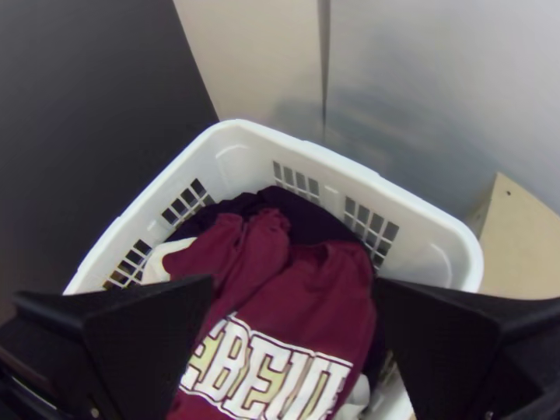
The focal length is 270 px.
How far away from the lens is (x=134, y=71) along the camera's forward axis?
70.2 centimetres

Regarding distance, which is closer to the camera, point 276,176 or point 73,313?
point 73,313

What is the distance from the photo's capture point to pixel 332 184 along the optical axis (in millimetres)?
333

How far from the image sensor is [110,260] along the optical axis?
1.068ft

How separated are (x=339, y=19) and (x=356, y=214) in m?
0.37

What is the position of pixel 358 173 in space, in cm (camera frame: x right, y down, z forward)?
(9.1, -4.2, 29.9)

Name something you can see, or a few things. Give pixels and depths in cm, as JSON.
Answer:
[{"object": "white basket", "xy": [411, 208], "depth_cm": 26.5}]

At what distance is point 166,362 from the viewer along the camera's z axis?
68 millimetres

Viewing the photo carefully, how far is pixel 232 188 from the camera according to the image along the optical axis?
453 mm

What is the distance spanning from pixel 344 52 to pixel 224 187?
0.35m

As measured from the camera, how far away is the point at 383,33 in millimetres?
363

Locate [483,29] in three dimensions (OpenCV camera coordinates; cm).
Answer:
(28.6, -26.3, 23.2)

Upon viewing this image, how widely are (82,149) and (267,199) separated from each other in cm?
69.0

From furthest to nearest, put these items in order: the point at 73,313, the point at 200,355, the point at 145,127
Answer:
1. the point at 145,127
2. the point at 200,355
3. the point at 73,313

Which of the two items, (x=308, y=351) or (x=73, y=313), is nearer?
(x=73, y=313)

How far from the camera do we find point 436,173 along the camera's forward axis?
1.650 ft

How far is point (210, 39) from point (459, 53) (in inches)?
27.77

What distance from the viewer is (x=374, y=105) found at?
19.82 inches
